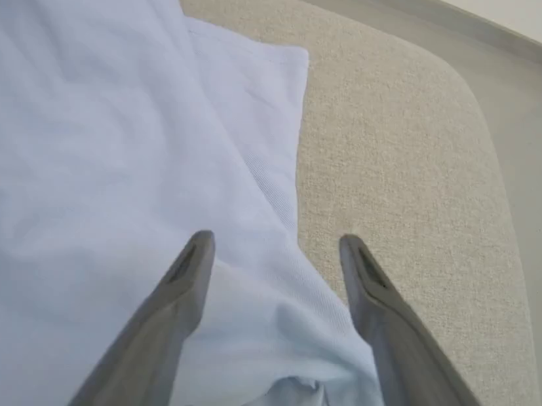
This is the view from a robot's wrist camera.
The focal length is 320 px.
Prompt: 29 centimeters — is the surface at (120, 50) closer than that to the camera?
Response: yes

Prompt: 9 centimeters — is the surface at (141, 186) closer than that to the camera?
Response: no

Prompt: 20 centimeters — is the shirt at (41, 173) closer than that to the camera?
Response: yes

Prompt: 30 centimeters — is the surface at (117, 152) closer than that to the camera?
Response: yes

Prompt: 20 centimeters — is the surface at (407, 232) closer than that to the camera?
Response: no

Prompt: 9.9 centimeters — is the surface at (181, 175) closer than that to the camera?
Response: no

